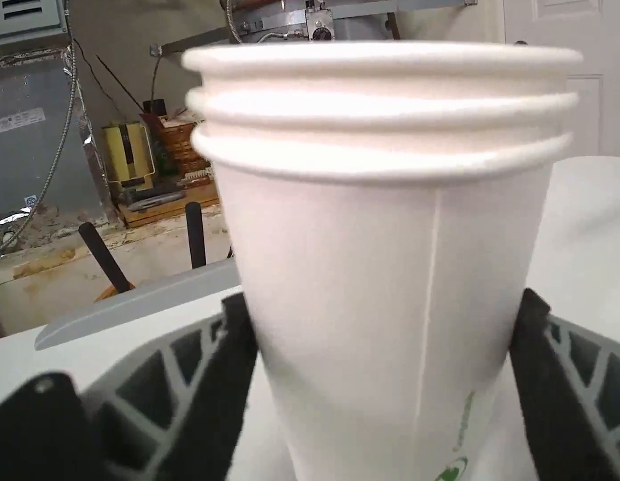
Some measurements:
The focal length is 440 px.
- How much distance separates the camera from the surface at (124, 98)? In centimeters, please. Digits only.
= 163.5
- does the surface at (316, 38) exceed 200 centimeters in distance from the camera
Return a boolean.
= false
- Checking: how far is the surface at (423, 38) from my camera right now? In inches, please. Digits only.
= 59.4
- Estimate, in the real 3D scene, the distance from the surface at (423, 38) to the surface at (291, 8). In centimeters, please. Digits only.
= 54.2
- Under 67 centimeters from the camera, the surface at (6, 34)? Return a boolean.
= false
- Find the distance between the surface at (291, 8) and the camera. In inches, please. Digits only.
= 49.8
